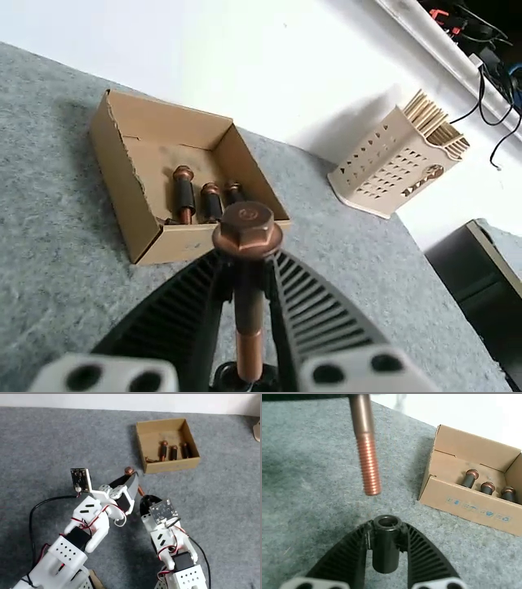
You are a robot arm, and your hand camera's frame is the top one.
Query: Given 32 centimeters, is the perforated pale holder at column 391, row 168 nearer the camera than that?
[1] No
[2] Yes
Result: [1]
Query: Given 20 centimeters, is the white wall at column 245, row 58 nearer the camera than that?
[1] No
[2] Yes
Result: [1]
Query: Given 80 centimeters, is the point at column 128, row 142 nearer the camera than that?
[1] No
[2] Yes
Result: [2]
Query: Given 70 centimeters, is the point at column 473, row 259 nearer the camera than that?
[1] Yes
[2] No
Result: [2]
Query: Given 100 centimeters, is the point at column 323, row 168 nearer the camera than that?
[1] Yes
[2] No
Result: [1]
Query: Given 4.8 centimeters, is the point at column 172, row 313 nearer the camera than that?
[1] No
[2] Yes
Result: [1]
